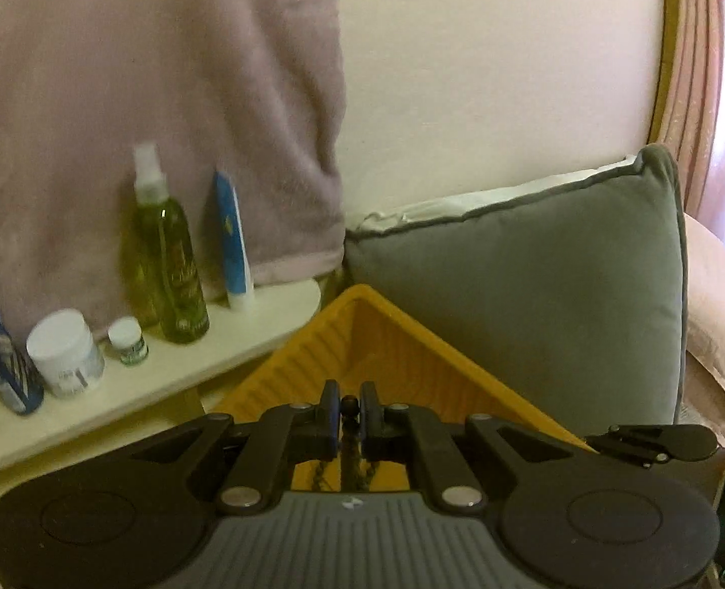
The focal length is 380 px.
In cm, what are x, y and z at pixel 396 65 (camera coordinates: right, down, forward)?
(4.3, -28.3, 40.5)

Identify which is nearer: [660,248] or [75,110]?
[75,110]

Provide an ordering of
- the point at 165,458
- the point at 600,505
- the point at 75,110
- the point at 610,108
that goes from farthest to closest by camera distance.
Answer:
the point at 610,108, the point at 75,110, the point at 165,458, the point at 600,505

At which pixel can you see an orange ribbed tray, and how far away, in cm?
(387, 341), 34.4 cm

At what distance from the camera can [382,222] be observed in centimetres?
43.8

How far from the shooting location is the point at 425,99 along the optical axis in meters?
0.46

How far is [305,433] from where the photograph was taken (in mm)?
95

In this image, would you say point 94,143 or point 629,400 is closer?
point 94,143

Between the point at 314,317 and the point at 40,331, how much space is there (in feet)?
0.83

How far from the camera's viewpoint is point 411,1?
1.186 feet

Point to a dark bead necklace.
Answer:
(349, 404)

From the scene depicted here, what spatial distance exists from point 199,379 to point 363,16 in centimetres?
41.1

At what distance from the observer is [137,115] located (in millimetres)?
226

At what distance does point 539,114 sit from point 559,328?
1.781 feet

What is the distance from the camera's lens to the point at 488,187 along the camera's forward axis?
0.64 meters

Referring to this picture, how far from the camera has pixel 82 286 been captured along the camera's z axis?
25.7cm

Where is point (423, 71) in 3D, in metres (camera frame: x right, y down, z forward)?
(0.082, -0.295, 0.435)

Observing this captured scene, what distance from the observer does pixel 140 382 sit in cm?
27.0

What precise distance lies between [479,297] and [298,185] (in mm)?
202
